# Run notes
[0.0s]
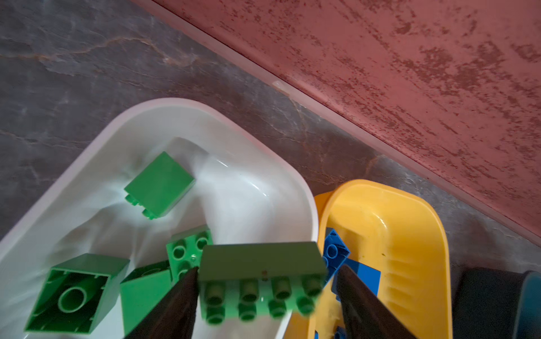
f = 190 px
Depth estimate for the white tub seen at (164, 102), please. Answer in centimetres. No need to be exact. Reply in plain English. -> Close to 13 centimeters.
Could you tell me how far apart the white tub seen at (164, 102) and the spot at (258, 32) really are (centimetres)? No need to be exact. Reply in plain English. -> The distance is about 15 centimeters.
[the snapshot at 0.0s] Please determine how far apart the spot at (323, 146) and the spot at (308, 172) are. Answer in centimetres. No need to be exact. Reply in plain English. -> About 4 centimeters apart.
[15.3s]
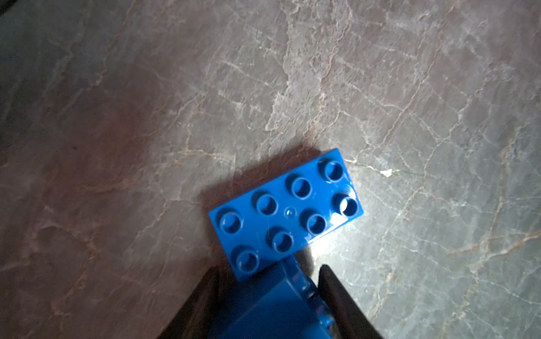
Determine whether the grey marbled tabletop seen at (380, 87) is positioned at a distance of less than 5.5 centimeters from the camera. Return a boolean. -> false
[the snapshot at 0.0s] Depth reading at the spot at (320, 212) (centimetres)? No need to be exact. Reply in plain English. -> Around 16 centimeters.
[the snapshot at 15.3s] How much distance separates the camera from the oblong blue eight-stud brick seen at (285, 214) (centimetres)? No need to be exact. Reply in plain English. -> About 8 centimeters from the camera.
